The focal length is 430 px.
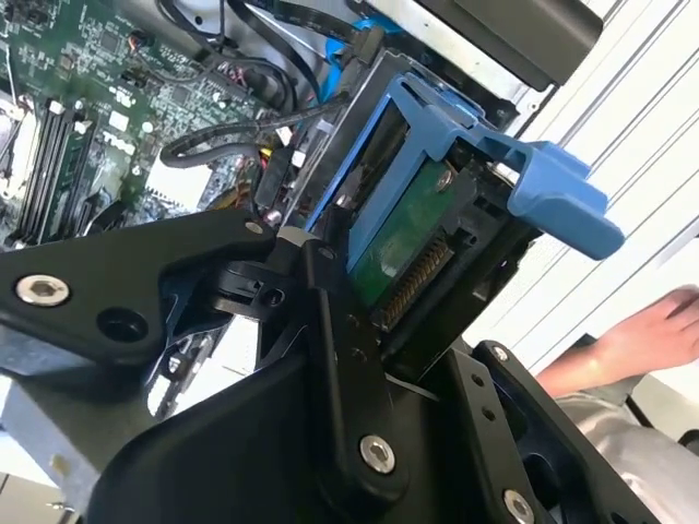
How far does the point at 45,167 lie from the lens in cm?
36.1

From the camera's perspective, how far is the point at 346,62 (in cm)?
23.9

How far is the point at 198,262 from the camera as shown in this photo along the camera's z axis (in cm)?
9.0

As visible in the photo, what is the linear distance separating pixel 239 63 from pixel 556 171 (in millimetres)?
298

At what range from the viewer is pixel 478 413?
0.287 feet

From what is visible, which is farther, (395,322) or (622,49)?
(622,49)

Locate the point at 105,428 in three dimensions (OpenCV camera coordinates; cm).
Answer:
(-3.5, 2.5, 6.2)

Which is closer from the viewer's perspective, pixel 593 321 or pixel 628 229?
pixel 628 229

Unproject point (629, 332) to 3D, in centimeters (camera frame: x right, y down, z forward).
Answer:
(36.8, 9.5, 56.0)

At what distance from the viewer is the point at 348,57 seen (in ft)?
0.775

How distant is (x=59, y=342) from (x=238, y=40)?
1.072 ft

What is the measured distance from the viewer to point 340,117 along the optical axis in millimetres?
232

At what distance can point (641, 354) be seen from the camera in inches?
21.98

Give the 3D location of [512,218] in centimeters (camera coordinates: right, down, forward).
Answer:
(3.4, -0.8, 8.9)

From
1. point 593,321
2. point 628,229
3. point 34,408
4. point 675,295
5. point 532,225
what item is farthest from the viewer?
point 675,295

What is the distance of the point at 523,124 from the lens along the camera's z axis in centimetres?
20.3

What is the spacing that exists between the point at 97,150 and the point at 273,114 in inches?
6.15

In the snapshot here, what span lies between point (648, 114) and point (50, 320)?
1.386ft

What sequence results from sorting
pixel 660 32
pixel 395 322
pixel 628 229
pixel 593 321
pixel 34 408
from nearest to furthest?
pixel 34 408
pixel 395 322
pixel 660 32
pixel 628 229
pixel 593 321

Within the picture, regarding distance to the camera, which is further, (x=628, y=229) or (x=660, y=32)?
(x=628, y=229)

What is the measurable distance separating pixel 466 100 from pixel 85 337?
20.0 centimetres

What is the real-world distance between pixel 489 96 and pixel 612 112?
20.6 cm

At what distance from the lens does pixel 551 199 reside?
0.080 m
